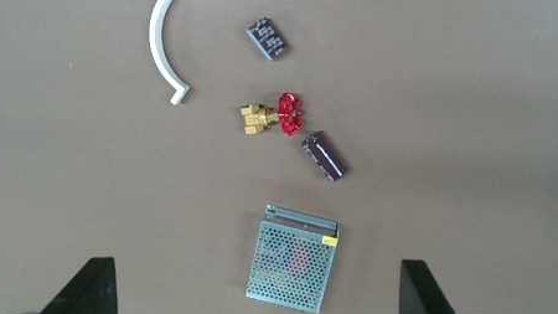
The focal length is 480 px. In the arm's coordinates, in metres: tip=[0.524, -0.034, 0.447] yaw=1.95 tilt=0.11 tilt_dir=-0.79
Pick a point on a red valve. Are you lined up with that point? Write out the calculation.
Red valve: at (290, 112)
Spot straight below the gripper: (315, 106)
Error right in the image ≈ -0.027 m
Error up in the image ≈ -0.001 m
Image right, in the arm's axes = (cos(yaw), sin(yaw)) = (cos(1.95), sin(1.95)) = (-0.370, 0.929)
Image up, in the arm's axes = (-sin(yaw), cos(yaw)) = (-0.929, -0.370)
Move = error right × image right + error up × image up = -0.027 × (-0.370, 0.929) + (-0.001) × (-0.929, -0.370) = (0.011, -0.025) m
Goal = tip + move = (0.524, -0.034) + (0.011, -0.025) = (0.535, -0.059) m
Length of the move = √(0.011² + (-0.025)²) = 0.027 m
Lined up (within 0.02 m)? 0.027 ≥ 0.02, so no
